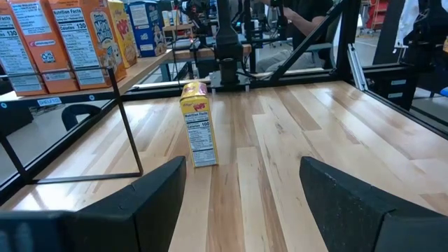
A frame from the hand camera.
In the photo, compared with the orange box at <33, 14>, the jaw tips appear lower.
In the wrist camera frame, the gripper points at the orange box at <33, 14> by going up.
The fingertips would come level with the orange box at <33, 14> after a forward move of 21 cm.
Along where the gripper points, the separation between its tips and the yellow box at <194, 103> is 23 cm.
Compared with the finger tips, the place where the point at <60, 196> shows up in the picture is lower.
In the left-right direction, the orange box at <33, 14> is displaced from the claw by 25 cm left.
